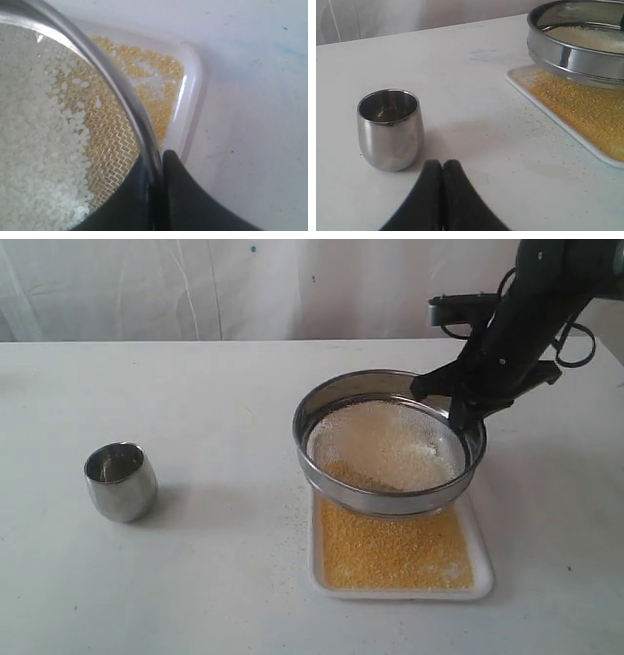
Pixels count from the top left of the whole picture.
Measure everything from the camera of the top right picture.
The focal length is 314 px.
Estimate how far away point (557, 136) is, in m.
0.404
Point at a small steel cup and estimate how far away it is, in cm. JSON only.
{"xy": [390, 129], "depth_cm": 31.3}
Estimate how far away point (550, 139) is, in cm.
39.9
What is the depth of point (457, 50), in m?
0.650
